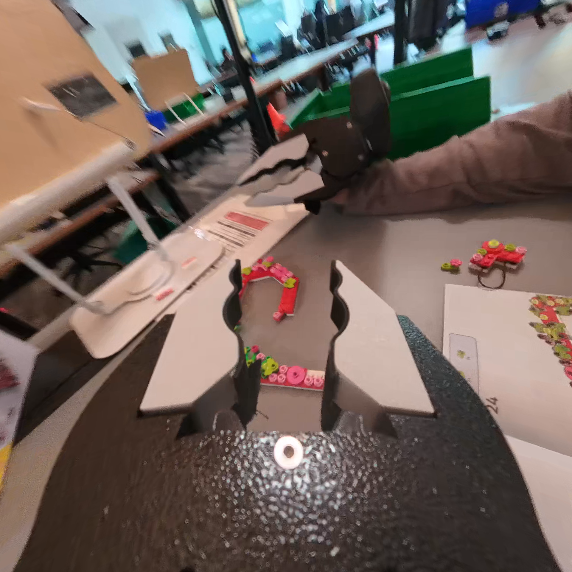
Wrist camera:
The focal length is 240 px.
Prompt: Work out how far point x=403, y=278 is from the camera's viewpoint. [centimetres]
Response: Approx. 25.1 cm.

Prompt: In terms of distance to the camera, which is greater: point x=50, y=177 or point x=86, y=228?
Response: Point x=86, y=228.

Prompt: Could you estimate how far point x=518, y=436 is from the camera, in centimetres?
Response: Approx. 14.7 cm.

